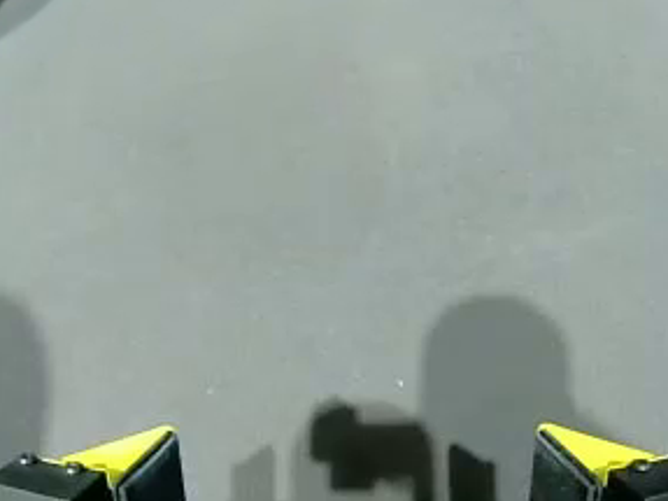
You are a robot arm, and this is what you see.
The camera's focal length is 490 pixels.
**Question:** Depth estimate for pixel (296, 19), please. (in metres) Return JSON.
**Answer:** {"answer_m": 0.319}

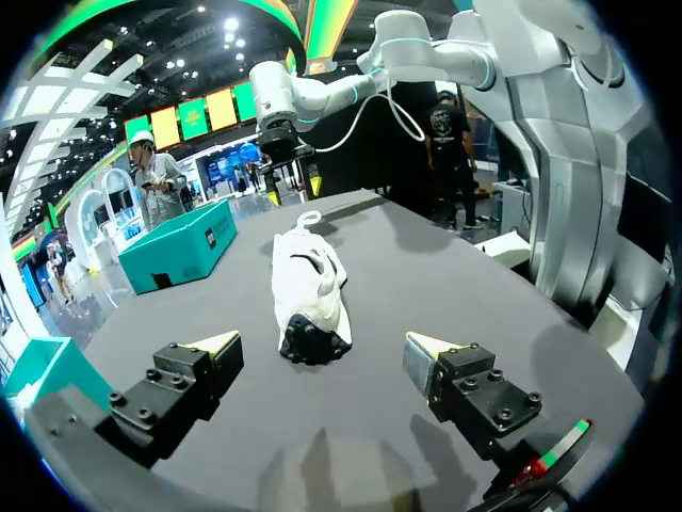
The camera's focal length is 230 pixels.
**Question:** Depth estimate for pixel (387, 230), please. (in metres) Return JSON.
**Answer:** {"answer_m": 0.572}

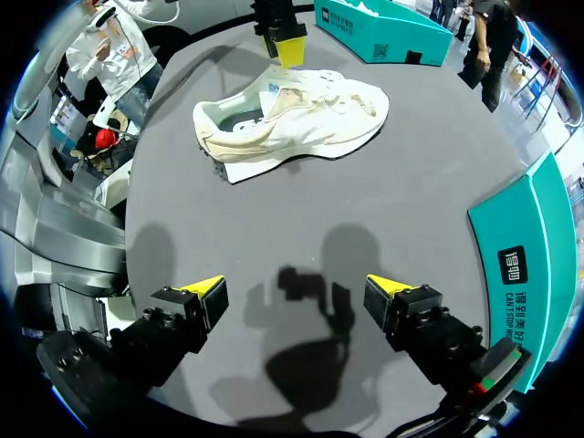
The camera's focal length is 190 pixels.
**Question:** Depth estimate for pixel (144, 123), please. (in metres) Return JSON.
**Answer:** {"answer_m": 0.379}

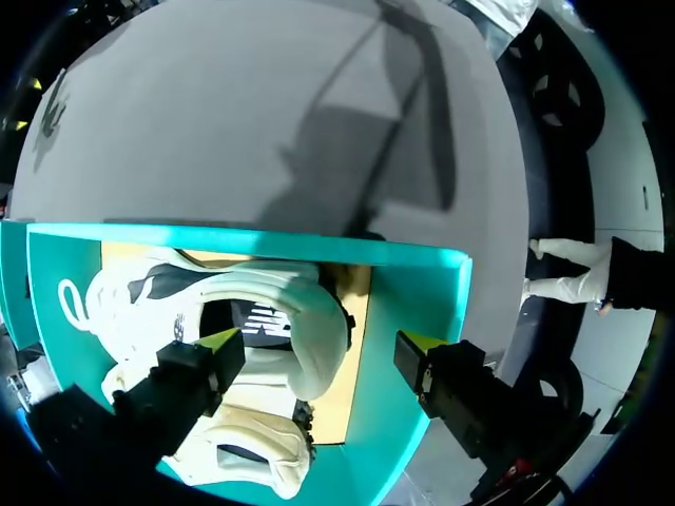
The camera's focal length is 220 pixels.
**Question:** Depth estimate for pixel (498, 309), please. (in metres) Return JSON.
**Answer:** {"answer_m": 0.259}

